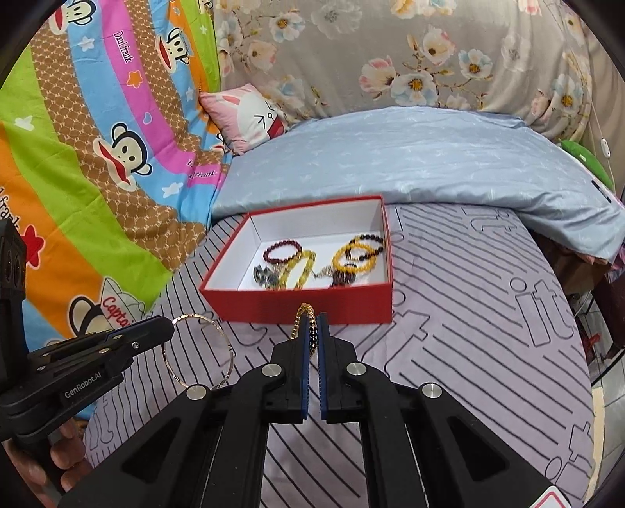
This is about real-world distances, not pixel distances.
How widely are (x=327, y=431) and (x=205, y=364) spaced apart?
0.17m

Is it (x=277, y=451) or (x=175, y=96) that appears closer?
(x=277, y=451)

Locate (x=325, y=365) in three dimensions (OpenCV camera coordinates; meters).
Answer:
(0.004, 0.038, 0.084)

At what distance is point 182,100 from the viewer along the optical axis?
2.081 feet

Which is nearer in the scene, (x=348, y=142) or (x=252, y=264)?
(x=252, y=264)

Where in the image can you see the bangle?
(231, 348)

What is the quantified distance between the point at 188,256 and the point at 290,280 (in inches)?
11.02

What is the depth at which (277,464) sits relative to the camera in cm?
16.7

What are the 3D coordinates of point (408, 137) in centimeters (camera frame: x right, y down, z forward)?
(30.4, -40.2, 65.8)

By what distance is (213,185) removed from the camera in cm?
61.2

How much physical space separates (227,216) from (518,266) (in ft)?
1.99

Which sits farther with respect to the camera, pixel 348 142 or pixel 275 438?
pixel 348 142

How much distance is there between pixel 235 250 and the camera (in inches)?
14.41

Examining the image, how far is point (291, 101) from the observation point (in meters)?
1.02

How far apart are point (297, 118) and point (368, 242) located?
3.381 feet

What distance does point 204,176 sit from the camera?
25.26 inches

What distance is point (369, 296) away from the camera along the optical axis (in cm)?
23.0

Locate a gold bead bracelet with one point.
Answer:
[300, 312]

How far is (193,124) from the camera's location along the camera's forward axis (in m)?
0.74
